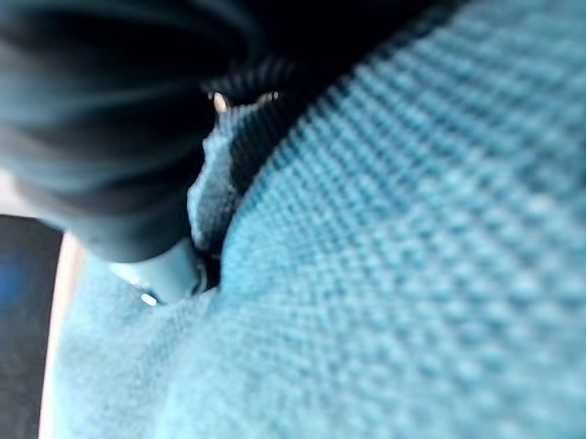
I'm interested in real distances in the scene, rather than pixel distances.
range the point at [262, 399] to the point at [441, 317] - 4.4 cm
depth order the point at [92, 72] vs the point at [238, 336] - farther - the point at [238, 336]
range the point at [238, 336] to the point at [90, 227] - 4.6 cm
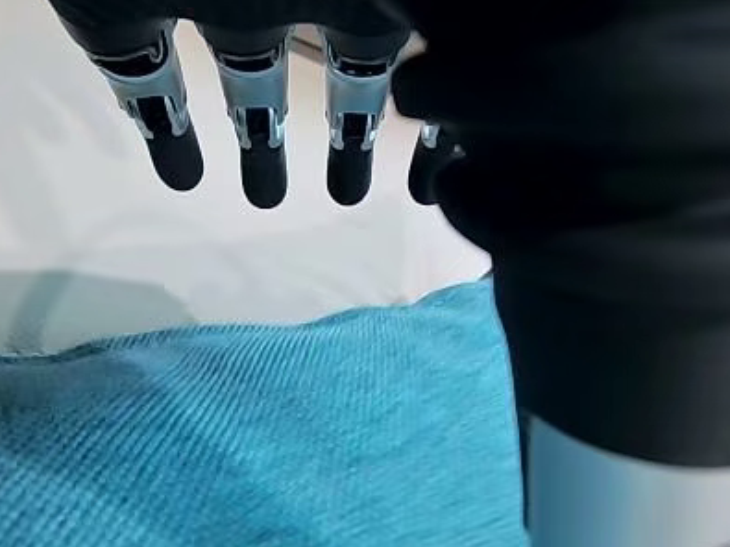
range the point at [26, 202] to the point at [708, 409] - 24.1 cm
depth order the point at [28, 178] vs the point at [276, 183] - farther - the point at [28, 178]
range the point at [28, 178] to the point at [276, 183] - 12.3 cm
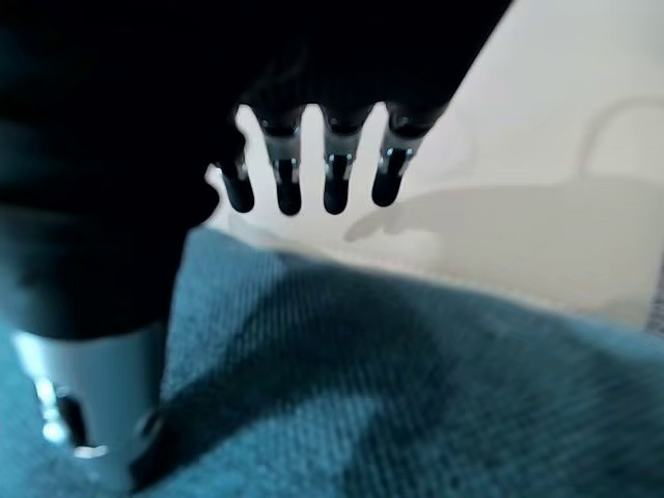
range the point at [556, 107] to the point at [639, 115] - 4.0 cm
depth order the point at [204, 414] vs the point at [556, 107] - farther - the point at [556, 107]
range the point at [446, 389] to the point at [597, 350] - 5.3 cm
